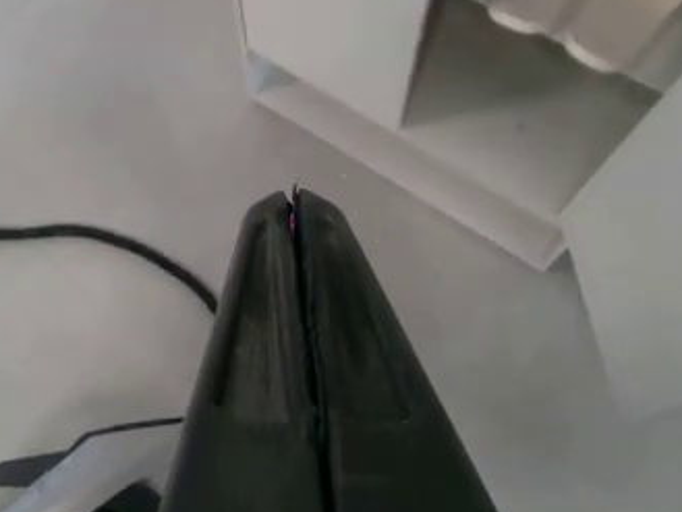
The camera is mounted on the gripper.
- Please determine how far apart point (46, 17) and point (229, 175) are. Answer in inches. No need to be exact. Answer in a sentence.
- Measured point to point, point (46, 17) and point (229, 175) are 21 in apart.
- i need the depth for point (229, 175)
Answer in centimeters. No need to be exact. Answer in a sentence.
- Point (229, 175) lies at roughly 121 cm from the camera.
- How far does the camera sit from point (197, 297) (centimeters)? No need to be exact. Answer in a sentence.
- In this image, the depth of point (197, 297) is roughly 113 cm.
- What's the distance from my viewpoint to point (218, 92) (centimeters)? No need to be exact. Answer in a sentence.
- The camera is separated from point (218, 92) by 126 cm.
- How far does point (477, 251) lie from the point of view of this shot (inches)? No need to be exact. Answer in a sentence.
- The estimated depth of point (477, 251) from the camera is 46 in.
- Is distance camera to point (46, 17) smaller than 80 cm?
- no
